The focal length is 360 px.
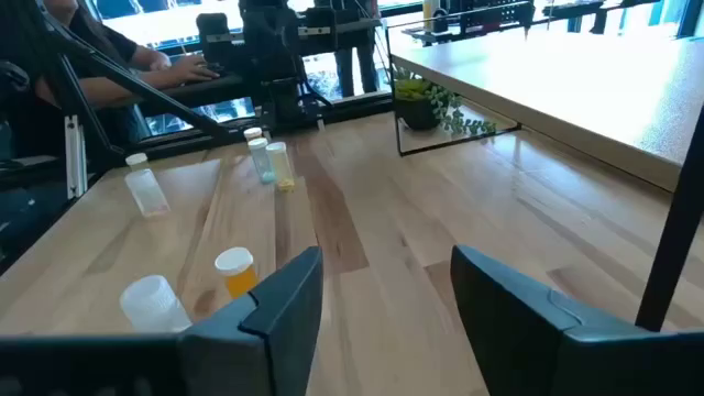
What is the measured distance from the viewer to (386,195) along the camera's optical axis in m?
0.442

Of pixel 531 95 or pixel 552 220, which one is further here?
pixel 552 220

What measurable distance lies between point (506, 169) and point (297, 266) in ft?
1.383

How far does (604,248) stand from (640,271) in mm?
33

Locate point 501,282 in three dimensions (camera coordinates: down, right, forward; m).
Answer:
(0.019, 0.032, 0.080)

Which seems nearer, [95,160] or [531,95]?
[531,95]

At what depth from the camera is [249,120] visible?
72.8 cm

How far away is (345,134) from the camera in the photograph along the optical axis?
2.143ft

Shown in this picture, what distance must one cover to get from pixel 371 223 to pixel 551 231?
179 millimetres

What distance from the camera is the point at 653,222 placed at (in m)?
0.328

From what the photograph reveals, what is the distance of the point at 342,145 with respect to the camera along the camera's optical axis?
0.607m

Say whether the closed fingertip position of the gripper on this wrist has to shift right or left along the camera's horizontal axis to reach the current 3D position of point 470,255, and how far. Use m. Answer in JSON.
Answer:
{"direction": "right", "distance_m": 0.019}

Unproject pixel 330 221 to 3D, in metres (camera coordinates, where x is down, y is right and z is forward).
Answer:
(0.026, -0.033, 0.407)

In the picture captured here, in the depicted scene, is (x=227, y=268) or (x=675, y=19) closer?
(x=227, y=268)

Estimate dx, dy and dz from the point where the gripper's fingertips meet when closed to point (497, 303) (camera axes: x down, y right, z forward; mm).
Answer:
(5, 20, -31)

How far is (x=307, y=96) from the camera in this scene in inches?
28.71

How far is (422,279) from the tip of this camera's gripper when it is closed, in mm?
209

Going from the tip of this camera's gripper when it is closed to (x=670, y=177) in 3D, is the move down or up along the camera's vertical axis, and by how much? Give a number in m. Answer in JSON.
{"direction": "up", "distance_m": 0.027}

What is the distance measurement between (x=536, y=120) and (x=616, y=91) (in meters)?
0.056

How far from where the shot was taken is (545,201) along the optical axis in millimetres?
382

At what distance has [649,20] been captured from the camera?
352.7 centimetres

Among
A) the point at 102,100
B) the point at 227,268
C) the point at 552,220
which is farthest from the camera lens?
the point at 102,100

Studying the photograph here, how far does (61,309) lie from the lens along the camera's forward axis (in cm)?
33.7

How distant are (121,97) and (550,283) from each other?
0.753 metres

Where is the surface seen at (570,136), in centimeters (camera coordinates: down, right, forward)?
(-3.3, 11.1, 18.7)

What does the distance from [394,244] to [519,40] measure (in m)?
0.288

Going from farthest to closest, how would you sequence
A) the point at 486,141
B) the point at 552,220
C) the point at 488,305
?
the point at 486,141 > the point at 552,220 > the point at 488,305
